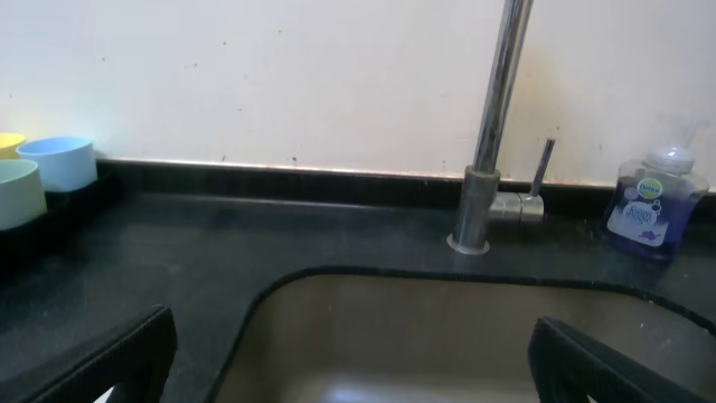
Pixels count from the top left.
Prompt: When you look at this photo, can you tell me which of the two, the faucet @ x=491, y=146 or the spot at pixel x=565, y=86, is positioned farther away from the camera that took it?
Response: spot at pixel x=565, y=86

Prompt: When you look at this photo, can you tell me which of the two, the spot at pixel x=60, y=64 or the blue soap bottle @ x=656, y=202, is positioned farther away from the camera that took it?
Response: spot at pixel x=60, y=64

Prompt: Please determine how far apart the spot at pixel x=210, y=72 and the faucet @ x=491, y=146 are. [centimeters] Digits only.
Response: 34

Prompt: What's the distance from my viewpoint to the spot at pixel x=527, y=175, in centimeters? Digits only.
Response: 48

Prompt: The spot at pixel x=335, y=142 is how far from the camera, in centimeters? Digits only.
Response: 47

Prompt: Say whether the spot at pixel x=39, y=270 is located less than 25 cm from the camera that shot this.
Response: no

